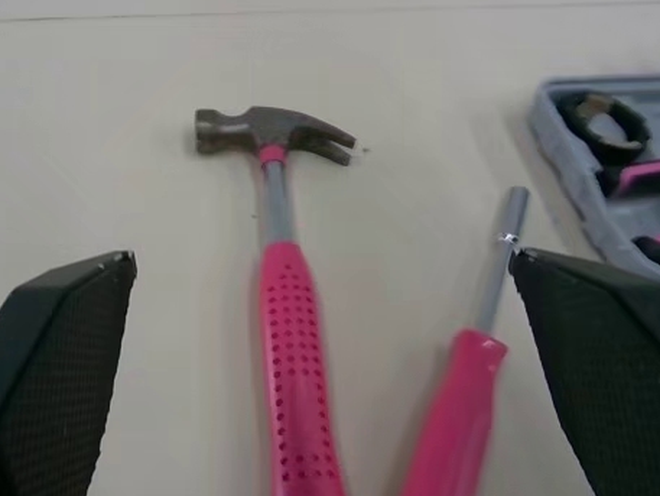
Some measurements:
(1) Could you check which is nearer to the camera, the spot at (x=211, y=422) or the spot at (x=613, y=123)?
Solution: the spot at (x=211, y=422)
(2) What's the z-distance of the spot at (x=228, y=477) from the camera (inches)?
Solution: 7 inches
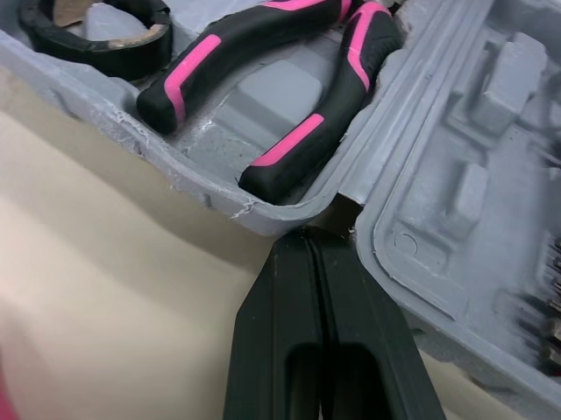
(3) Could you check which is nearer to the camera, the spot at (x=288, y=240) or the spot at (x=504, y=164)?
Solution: the spot at (x=288, y=240)
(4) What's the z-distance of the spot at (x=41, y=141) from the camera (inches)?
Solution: 4 inches
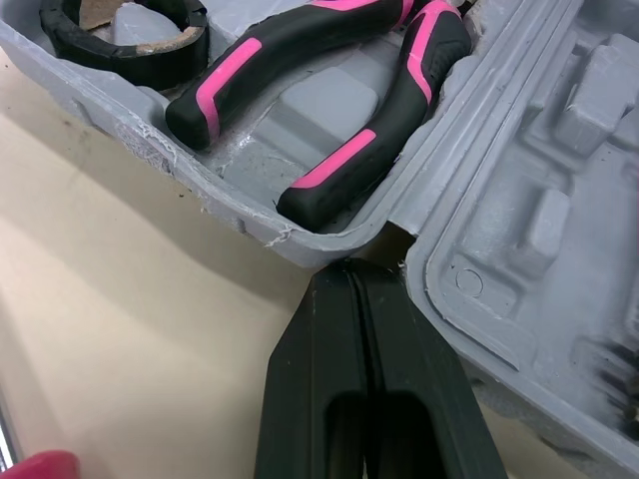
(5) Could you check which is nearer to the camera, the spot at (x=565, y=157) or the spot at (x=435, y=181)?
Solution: the spot at (x=435, y=181)
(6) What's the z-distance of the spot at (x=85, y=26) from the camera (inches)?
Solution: 4 inches
